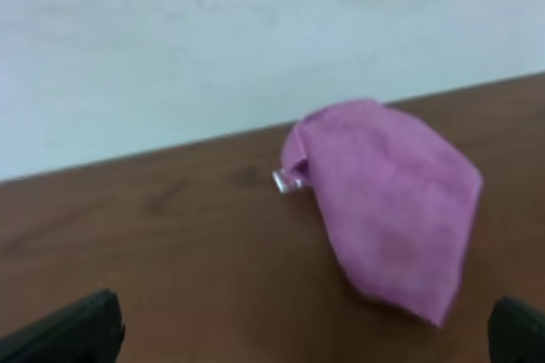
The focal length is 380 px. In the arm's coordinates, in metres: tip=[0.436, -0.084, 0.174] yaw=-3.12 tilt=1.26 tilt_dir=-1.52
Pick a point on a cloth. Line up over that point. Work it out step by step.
Cloth: at (393, 210)
Going straight down, the gripper lands: below the image
Offset right in the image ≈ 0.066 m
Offset up in the image ≈ 0.190 m
Image right, in the arm's axes = (cos(yaw), sin(yaw)) = (cos(-3.12), sin(-3.12)) = (-1.000, -0.022)
Image up, in the arm's axes = (-sin(yaw), cos(yaw)) = (0.022, -1.000)
Move = offset right × image right + offset up × image up = 0.066 × (-1.000, -0.022) + 0.190 × (0.022, -1.000) = (-0.062, -0.191) m
Goal = tip + move = (0.436, -0.084) + (-0.062, -0.191) = (0.374, -0.275) m
Length of the move = √((-0.062)² + (-0.191)²) = 0.201 m
Lined up before the move (within 0.02 m)? 0.201 ≥ 0.02, so no
